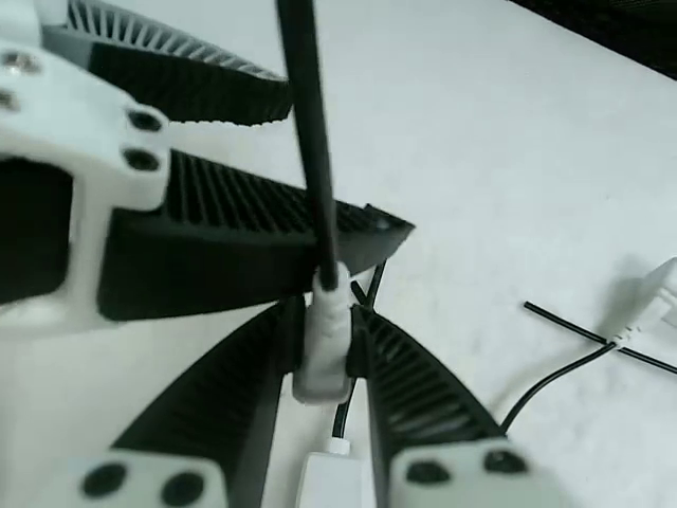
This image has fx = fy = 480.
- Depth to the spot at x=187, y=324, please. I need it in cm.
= 25.6
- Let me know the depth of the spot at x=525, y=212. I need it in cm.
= 30.9
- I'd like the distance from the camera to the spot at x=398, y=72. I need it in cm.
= 37.3
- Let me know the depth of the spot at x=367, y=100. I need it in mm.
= 355
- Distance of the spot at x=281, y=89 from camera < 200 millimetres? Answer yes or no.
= yes
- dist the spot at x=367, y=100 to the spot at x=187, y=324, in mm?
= 207
